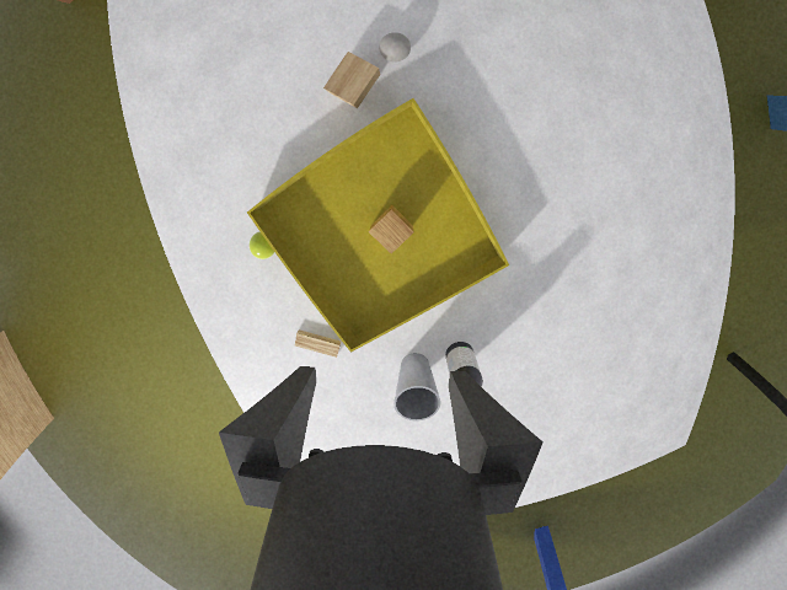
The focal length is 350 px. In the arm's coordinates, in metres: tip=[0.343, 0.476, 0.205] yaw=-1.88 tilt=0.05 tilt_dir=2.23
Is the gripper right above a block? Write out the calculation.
Block: at (391, 229)
Going straight down, the gripper lands at: (393, 231)
Error right in the picture ≈ -0.003 m
Error up in the picture ≈ 0.003 m
Picture right, in the arm's axes = (cos(yaw), sin(yaw)) = (cos(-1.88), sin(-1.88)) = (-0.304, -0.953)
Picture up, in the arm's axes = (-sin(yaw), cos(yaw)) = (0.953, -0.304)
Move = error right × picture right + error up × picture up = -0.003 × (-0.304, -0.953) + 0.003 × (0.953, -0.304) = (0.004, 0.002) m
Target = tip + move = (0.343, 0.476) + (0.004, 0.002) = (0.347, 0.478) m
Distance to move = √(0.004² + 0.002²) = 0.004 m
Lined up (within 0.02 m)? 0.004 < 0.02, so yes
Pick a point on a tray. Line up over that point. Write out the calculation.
Tray: at (355, 198)
Going straight down, the gripper lands at: (393, 231)
Error right in the picture ≈ -0.053 m
Error up in the picture ≈ 0.035 m
Picture right, in the arm's axes = (cos(yaw), sin(yaw)) = (cos(-1.88), sin(-1.88)) = (-0.304, -0.953)
Picture up, in the arm's axes = (-sin(yaw), cos(yaw)) = (0.953, -0.304)
Move = error right × picture right + error up × picture up = -0.053 × (-0.304, -0.953) + 0.035 × (0.953, -0.304) = (0.049, 0.040) m
Target = tip + move = (0.343, 0.476) + (0.049, 0.040) = (0.392, 0.516) m
Distance to move = √(0.049² + 0.040²) = 0.063 m
Lined up before the move (within 0.02 m)? 0.063 ≥ 0.02, so no
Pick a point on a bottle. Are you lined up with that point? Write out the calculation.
Bottle: at (464, 360)
Going straight down, the gripper lands at: (393, 231)
Error right in the picture ≈ 0.107 m
Error up in the picture ≈ -0.179 m
Picture right, in the arm's axes = (cos(yaw), sin(yaw)) = (cos(-1.88), sin(-1.88)) = (-0.304, -0.953)
Picture up, in the arm's axes = (-sin(yaw), cos(yaw)) = (0.953, -0.304)
Move = error right × picture right + error up × picture up = 0.107 × (-0.304, -0.953) + (-0.179) × (0.953, -0.304) = (-0.203, -0.048) m
Target = tip + move = (0.343, 0.476) + (-0.203, -0.048) = (0.140, 0.428) m
Distance to move = √((-0.203)² + (-0.048)²) = 0.209 m
Lined up (within 0.02 m)? 0.209 ≥ 0.02, so no
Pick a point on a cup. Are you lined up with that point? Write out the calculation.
Cup: at (416, 398)
Going straight down, the gripper lands at: (393, 231)
Error right in the picture ≈ 0.043 m
Error up in the picture ≈ -0.250 m
Picture right, in the arm's axes = (cos(yaw), sin(yaw)) = (cos(-1.88), sin(-1.88)) = (-0.304, -0.953)
Picture up, in the arm's axes = (-sin(yaw), cos(yaw)) = (0.953, -0.304)
Move = error right × picture right + error up × picture up = 0.043 × (-0.304, -0.953) + (-0.250) × (0.953, -0.304) = (-0.251, 0.035) m
Target = tip + move = (0.343, 0.476) + (-0.251, 0.035) = (0.092, 0.511) m
Distance to move = √((-0.251)² + 0.035²) = 0.253 m
Lined up (within 0.02 m)? 0.253 ≥ 0.02, so no
